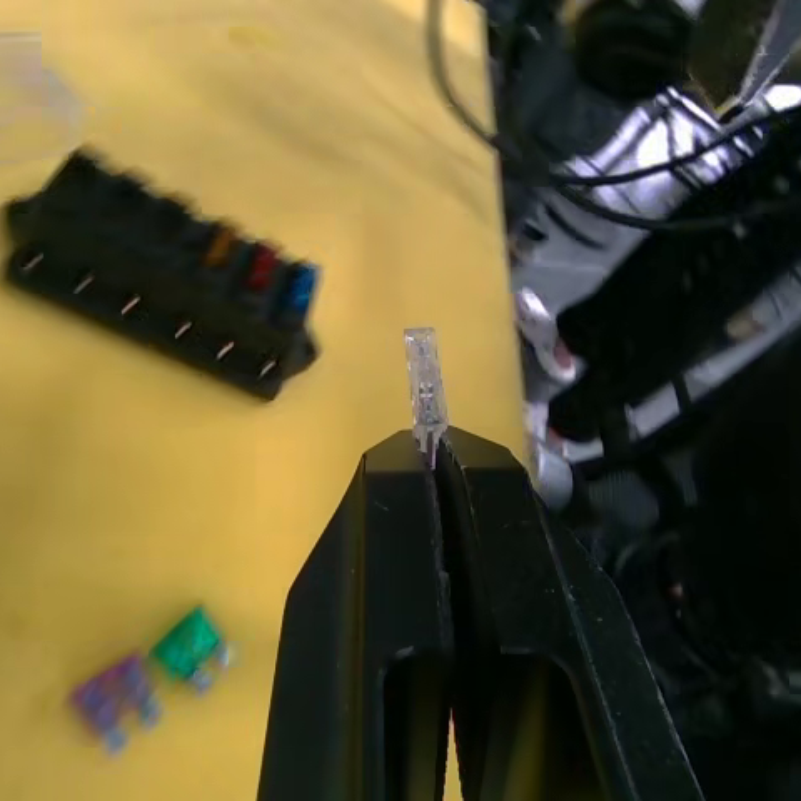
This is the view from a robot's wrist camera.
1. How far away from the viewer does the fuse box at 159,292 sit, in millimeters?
I'd estimate 198 millimeters.
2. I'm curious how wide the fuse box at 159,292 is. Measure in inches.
Probably around 1.7 inches.
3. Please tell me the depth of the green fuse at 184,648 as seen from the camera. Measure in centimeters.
Around 16.1 centimeters.
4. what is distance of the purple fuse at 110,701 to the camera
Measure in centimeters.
Around 15.2 centimeters.
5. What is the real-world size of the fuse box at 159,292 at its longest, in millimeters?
That's around 105 millimeters.
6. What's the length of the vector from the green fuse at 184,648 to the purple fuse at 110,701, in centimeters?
2.0 centimeters or so.
